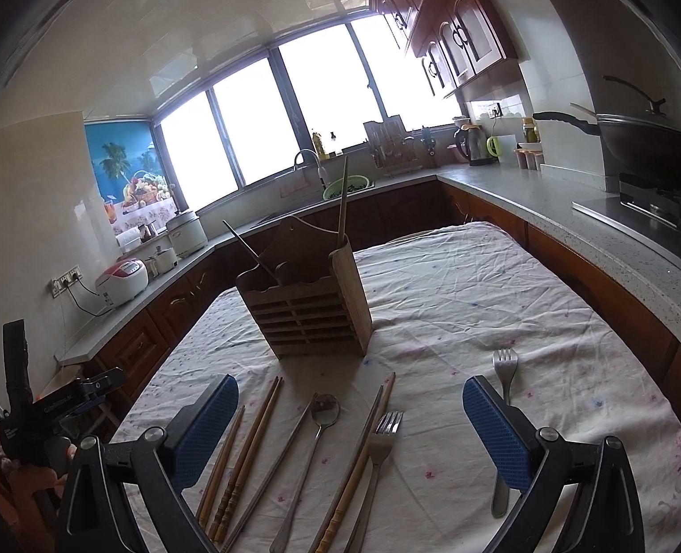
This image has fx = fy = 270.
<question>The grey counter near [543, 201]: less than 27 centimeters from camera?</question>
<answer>no</answer>
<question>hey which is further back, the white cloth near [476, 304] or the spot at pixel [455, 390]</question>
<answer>the white cloth near [476, 304]</answer>
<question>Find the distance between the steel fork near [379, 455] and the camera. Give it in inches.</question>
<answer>approx. 7.7 inches</answer>
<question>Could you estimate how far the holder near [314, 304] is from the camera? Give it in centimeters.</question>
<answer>approx. 32.4 centimeters</answer>
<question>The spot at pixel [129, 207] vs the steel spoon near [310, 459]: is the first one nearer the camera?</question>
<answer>no</answer>
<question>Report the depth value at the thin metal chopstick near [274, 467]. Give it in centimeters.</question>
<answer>approx. 21.6 centimeters</answer>
